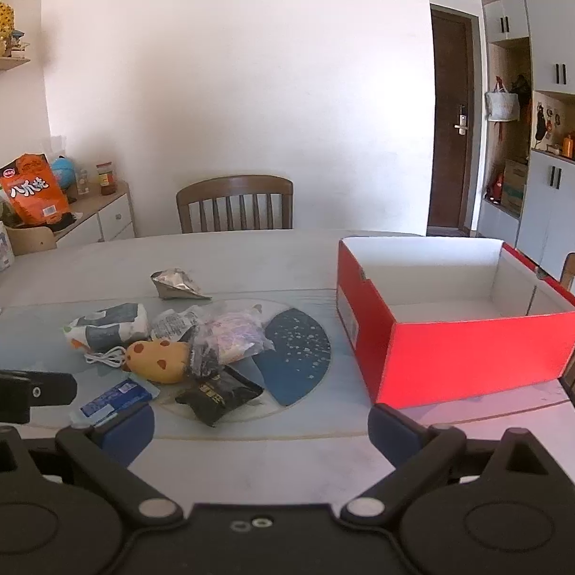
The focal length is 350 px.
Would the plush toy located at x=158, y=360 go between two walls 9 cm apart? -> Yes.
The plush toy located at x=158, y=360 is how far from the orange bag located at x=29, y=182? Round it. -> That's roughly 78 cm.
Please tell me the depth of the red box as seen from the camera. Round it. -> Roughly 28 cm.
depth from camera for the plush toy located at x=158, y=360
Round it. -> The camera is 36 cm from the plush toy located at x=158, y=360.
